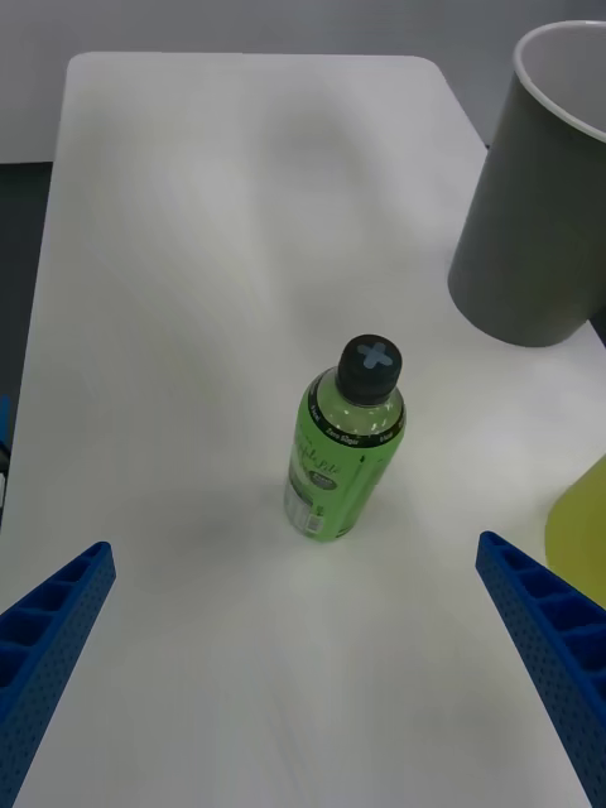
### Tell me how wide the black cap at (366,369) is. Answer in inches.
1.2in

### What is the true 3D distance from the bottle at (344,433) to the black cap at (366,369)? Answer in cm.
About 4.2cm apart.

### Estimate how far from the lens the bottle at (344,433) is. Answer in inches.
Its depth is about 10.4in.

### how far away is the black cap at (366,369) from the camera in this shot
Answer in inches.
Around 9.4in.

